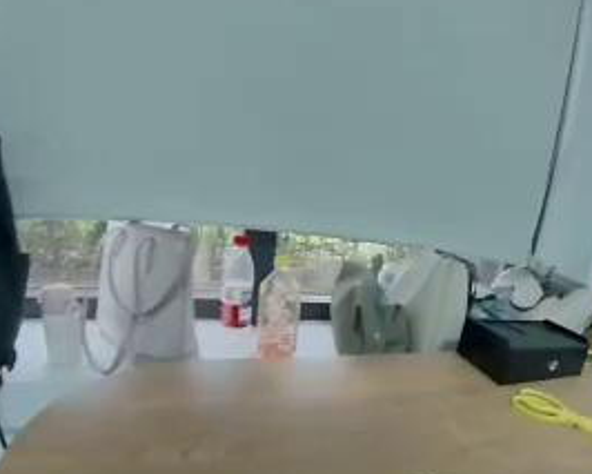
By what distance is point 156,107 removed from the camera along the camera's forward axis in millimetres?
739

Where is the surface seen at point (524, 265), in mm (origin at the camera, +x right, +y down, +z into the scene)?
(765, 70, 970)

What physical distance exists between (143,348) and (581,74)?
1514mm

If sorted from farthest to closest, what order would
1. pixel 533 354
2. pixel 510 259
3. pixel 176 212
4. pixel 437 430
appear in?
pixel 510 259 > pixel 176 212 > pixel 533 354 > pixel 437 430

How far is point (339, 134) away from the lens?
0.83 metres

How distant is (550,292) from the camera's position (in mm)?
856

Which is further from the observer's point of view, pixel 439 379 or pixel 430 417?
pixel 439 379

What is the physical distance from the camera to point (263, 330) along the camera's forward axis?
67.4 cm

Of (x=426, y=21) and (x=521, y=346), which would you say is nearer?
(x=521, y=346)

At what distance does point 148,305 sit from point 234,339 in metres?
0.22

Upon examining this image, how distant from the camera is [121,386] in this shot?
1.417 ft

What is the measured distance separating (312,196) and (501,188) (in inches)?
24.10

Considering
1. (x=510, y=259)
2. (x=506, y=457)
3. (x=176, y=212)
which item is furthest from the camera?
(x=510, y=259)

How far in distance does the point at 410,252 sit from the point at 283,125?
46.1 centimetres

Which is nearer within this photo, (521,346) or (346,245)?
(521,346)

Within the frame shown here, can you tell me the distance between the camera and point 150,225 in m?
0.68

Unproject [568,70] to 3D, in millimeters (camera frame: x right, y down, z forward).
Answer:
(906, -688, 944)

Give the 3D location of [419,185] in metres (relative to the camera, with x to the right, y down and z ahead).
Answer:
(0.323, -0.150, 0.888)

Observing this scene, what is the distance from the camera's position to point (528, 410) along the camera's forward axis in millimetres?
359

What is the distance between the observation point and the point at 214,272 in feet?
2.98

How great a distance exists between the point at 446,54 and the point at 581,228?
692mm

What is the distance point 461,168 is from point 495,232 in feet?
0.82

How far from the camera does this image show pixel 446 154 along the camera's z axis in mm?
896
